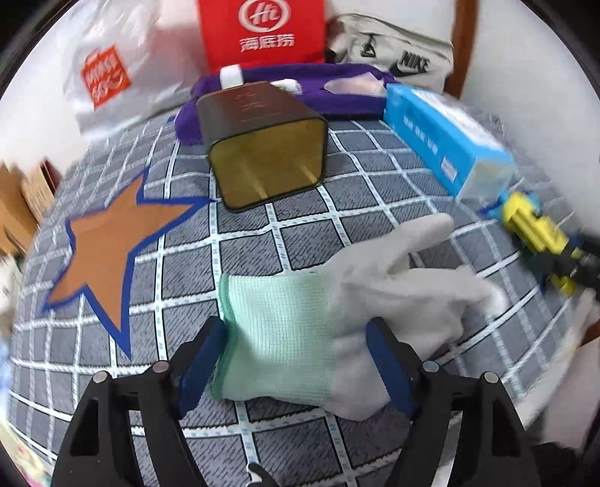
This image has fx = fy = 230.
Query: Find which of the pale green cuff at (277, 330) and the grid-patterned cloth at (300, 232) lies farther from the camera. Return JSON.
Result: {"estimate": "grid-patterned cloth"}
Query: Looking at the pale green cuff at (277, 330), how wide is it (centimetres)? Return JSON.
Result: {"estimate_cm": 5.2}
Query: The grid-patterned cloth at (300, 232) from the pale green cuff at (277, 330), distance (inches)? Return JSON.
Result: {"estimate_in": 2.7}
